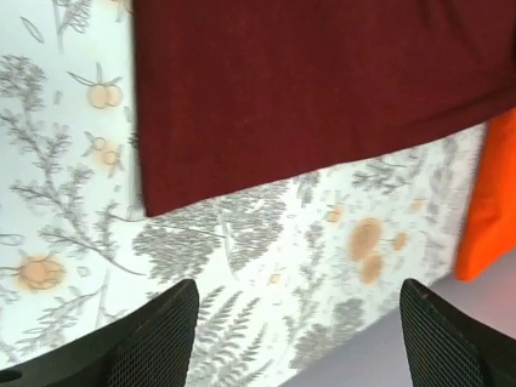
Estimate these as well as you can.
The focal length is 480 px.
How far from the tips of my gripper is the maroon cloth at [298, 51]? Roughly is fine. Spell it out.

Eighteen centimetres.

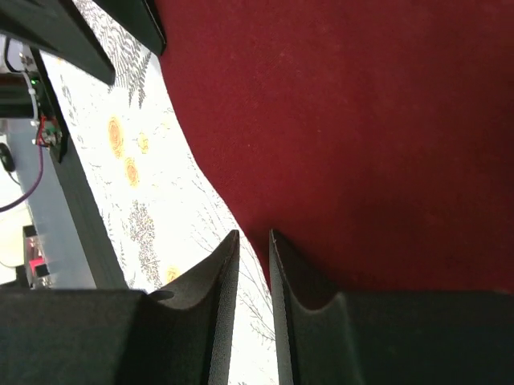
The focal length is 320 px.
How far from the tips of my gripper is the maroon cloth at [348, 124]? Roughly is fine. Spell it out.

Seven centimetres.

